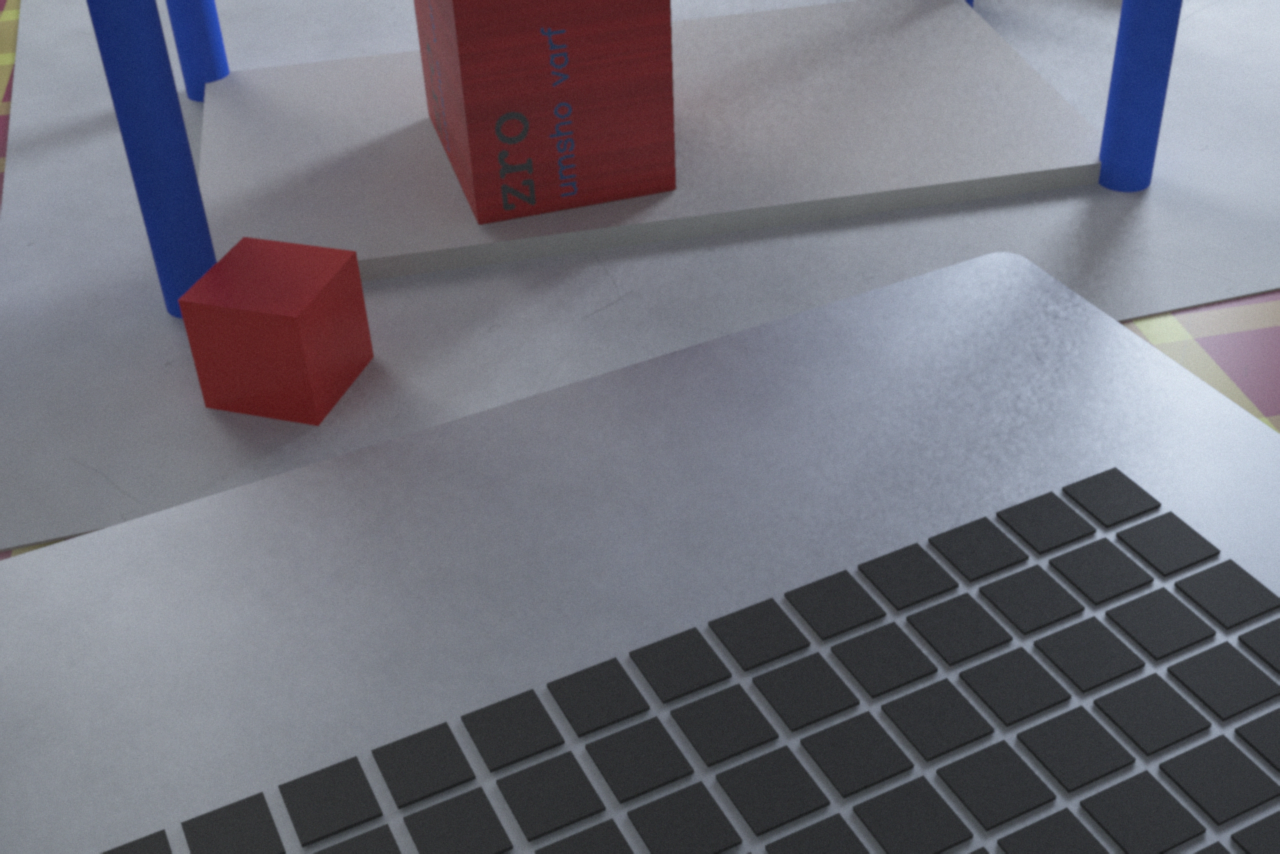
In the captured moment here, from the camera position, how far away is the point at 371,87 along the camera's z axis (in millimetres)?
579

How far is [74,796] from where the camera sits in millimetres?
300

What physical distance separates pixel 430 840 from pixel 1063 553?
154 millimetres

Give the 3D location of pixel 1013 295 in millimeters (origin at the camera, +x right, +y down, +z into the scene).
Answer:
(105, -37, 434)

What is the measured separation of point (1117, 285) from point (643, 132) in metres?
0.15

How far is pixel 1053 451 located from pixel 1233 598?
0.200ft

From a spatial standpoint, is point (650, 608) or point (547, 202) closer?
point (650, 608)

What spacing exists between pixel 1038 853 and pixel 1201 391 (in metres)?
0.16

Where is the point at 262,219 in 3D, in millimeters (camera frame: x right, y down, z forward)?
(-122, -67, 498)

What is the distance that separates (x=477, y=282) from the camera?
475mm

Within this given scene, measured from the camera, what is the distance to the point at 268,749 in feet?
1.01

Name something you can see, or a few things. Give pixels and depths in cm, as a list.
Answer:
- cube (278, 330): 40.1 cm

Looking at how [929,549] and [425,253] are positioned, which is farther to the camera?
[425,253]

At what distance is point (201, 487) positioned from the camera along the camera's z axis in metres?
0.40

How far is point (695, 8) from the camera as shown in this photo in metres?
0.65

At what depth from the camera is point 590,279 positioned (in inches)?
18.65

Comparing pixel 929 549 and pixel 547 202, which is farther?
pixel 547 202

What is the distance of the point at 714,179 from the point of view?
0.51m
